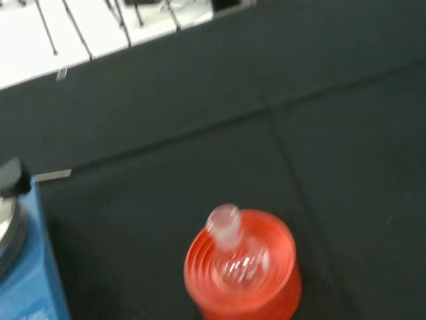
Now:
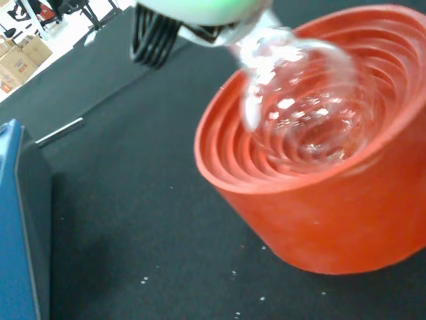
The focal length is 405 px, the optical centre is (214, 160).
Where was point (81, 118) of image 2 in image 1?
[70, 170]
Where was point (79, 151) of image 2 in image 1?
[71, 202]
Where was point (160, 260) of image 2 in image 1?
[144, 306]
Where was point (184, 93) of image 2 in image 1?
[159, 183]
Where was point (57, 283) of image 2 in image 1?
[70, 306]
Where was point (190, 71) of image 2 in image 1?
[162, 164]
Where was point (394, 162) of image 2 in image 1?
[268, 302]
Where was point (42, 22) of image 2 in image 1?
out of view
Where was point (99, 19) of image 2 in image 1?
out of view
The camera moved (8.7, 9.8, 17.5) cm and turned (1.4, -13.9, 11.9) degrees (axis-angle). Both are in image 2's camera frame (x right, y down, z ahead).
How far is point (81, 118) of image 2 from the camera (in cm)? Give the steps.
Same point in image 1: (70, 170)
Lens distortion: small
Without the rotation = (70, 170) rotated by (-1.4, 13.9, -11.9) degrees = (179, 197)
Shift in x = 179 − 81 = 98 px
Pixels from centre = 179 − 214 = -35 px
Depth = (focal length × move right − pixels from centre × move ahead) ÷ shift = (405 × 8.7 − (-35) × 17.5) ÷ 98 = (3523.5 − (-612.5)) ÷ 98 = 4136 ÷ 98 = 42.2 cm
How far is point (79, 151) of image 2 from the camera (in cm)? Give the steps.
Same point in image 1: (71, 202)
Lens distortion: small
Without the rotation = (71, 202) rotated by (-1.4, 13.9, -11.9) degrees = (186, 227)
Shift in x = 186 − 79 = 107 px
Pixels from centre = 186 − 214 = -28 px
Depth = (focal length × move right − pixels from centre × move ahead) ÷ shift = (405 × 8.7 − (-28) × 17.5) ÷ 107 = (3523.5 − (-490)) ÷ 107 = 4013.5 ÷ 107 = 37.5 cm
